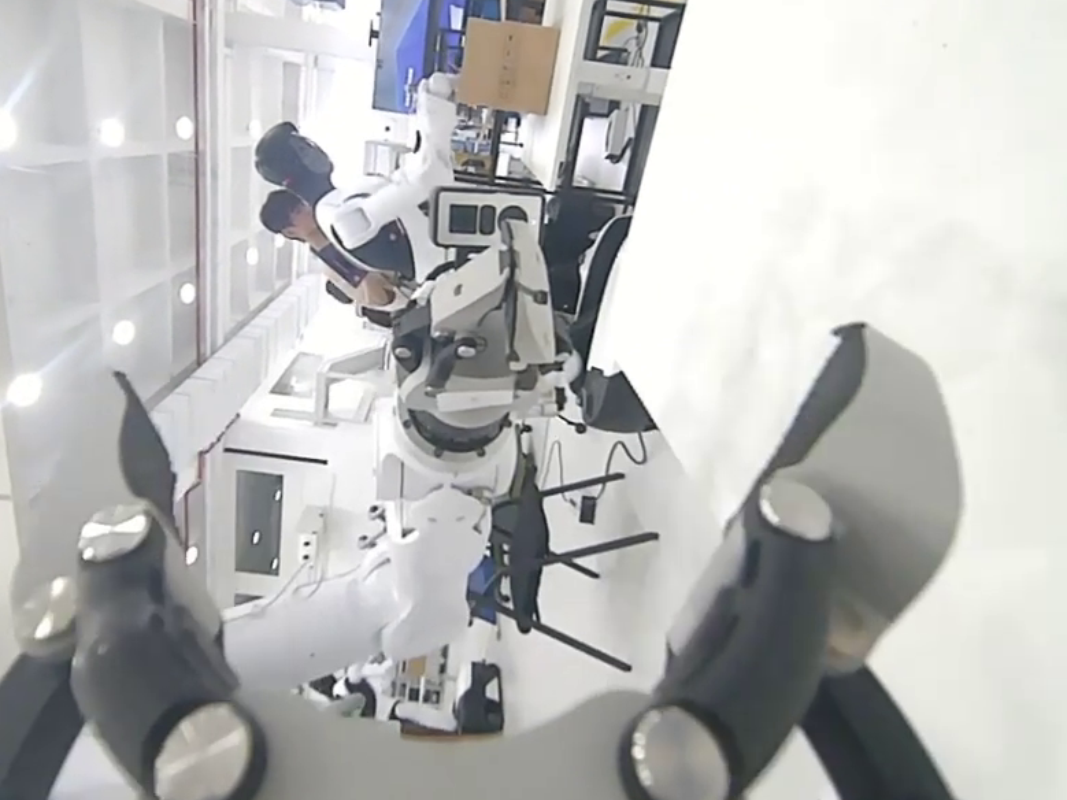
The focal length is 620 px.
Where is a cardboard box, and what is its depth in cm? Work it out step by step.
Position in the image: (506, 62)
Endpoints: (500, 108), (513, 22)
Apparent span = √((513 - 500)² + (108 - 22)²) = 87 px
True span ≈ 22.6 cm
Distance from the camera = focal length · true span / apparent span = 620 · 22.6 / 87 = 161.1 cm
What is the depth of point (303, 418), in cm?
570.8
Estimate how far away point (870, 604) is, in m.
0.076
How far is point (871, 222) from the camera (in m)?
0.291
